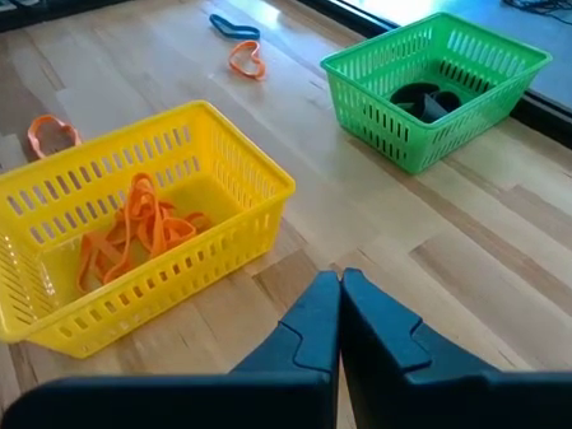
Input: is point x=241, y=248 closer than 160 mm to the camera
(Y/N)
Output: N.
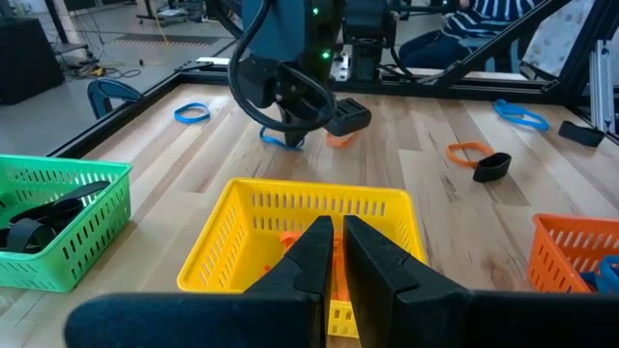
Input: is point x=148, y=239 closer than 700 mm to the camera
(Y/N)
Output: Y.
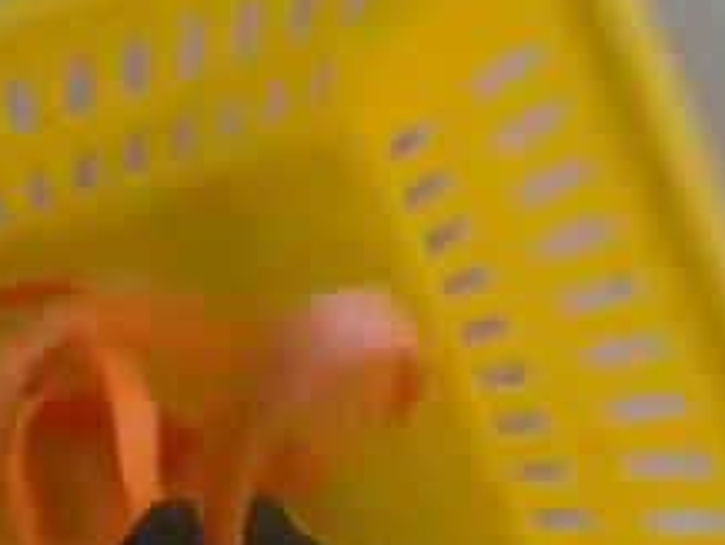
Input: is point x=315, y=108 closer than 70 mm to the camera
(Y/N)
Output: N.
